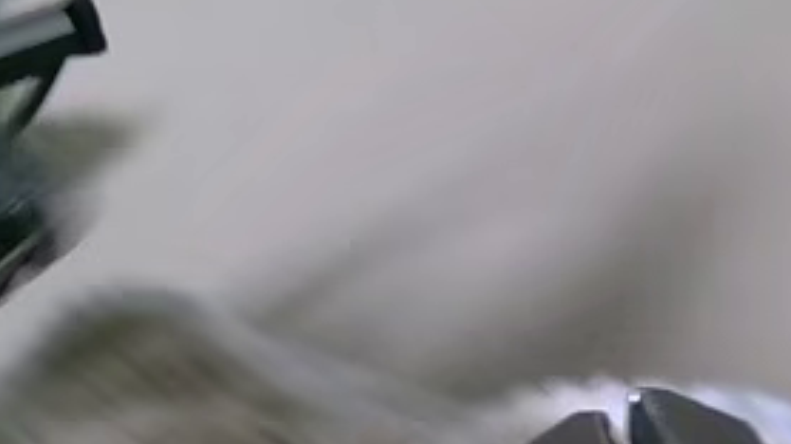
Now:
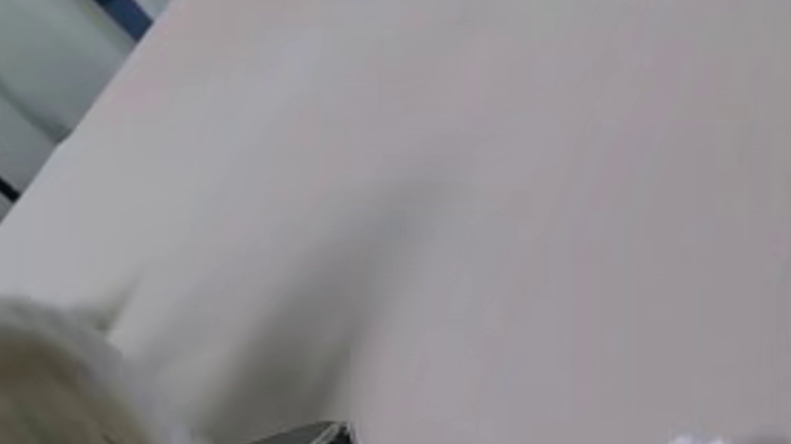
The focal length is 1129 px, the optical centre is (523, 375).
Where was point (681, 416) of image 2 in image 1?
[753, 371]
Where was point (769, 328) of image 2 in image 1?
out of view
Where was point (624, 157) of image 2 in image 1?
[720, 136]
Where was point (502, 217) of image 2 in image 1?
[587, 155]
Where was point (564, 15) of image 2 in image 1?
out of view
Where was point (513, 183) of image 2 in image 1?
[603, 128]
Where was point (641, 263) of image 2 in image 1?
[727, 232]
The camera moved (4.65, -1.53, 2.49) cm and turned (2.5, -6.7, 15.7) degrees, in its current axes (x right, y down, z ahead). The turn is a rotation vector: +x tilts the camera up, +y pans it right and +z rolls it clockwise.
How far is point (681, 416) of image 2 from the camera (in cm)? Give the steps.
In image 1: (753, 371)
Lens distortion: small
With the camera's turn undone = (753, 371) rotated by (-2.5, 6.7, -15.7) degrees = (889, 338)
Disparity in x = 889 - 681 = 208 px
Pixels from centre = 889 - 523 = 366 px
Depth = (focal length * move right - pixels from centre * move ahead) / disparity = (1129 * 4.65 - 366 * 2.49) / 208 = (5249.85 - 911.34) / 208 = 4338.51 / 208 = 20.9 cm
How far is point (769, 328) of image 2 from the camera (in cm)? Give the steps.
In image 1: out of view, so can't triangulate
Depth by eye ~ 20.9 cm
